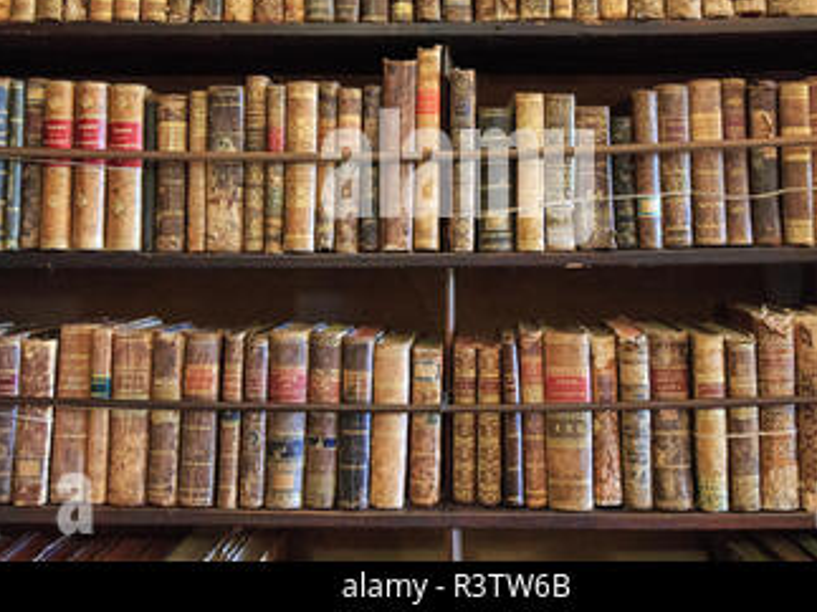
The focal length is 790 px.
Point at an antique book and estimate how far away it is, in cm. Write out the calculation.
Position in the image: (287, 423)
Opposite edges: (282, 509), (289, 324)
Span in the image = √((289 - 282)² + (509 - 324)²) = 185 px
Physical span ≈ 18.6 cm
Distance from the camera = focal length · physical span / span in the image = 790 · 18.6 / 185 = 79.4 cm
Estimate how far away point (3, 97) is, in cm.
80.9
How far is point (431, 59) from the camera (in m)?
0.808
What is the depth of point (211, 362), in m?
0.798
